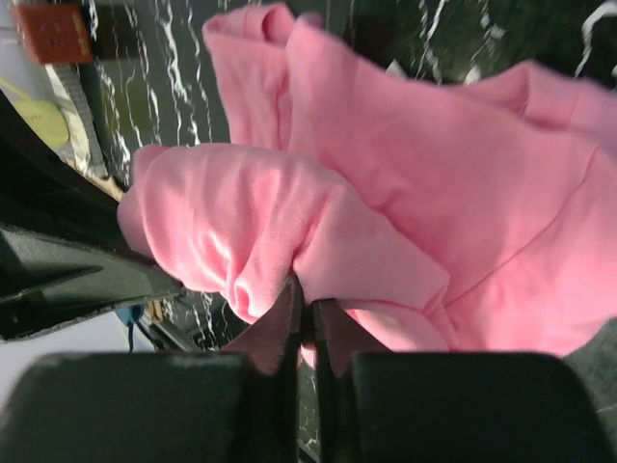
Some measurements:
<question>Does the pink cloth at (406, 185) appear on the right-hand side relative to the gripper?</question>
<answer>Yes.</answer>
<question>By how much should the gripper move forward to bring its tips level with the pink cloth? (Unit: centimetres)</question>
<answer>6.6</answer>
